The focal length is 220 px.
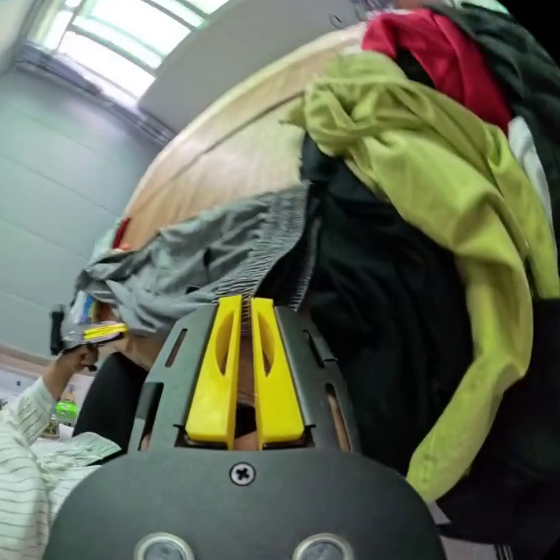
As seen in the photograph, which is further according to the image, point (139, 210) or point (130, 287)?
point (139, 210)

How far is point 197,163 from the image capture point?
2.465 feet

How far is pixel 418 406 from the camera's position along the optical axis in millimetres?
120

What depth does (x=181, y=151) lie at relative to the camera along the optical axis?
109.6cm

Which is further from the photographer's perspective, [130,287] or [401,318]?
[130,287]

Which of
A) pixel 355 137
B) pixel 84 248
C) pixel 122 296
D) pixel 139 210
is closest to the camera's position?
pixel 355 137

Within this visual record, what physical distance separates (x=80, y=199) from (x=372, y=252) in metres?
2.526

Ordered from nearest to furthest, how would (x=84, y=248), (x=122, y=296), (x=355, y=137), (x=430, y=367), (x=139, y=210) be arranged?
(x=430, y=367) < (x=355, y=137) < (x=122, y=296) < (x=139, y=210) < (x=84, y=248)

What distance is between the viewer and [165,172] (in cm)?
108.3

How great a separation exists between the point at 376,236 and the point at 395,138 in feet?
0.279

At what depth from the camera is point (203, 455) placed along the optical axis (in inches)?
1.63

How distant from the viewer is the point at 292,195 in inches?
10.72

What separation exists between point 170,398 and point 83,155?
282.0cm

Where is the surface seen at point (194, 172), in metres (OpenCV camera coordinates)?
(-0.301, -0.404, 0.722)

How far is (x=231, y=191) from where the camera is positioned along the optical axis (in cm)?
47.5

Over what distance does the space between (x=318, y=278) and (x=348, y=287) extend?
3.3cm

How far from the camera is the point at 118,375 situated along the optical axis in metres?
0.490

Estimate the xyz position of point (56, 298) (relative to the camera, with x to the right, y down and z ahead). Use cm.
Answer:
(-191.9, 9.3, 126.3)

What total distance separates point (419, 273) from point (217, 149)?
2.517ft

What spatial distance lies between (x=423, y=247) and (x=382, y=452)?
0.149m

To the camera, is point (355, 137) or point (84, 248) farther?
point (84, 248)

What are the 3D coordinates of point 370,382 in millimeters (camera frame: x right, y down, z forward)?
(73, 77, 153)

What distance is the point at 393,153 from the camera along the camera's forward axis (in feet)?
0.448
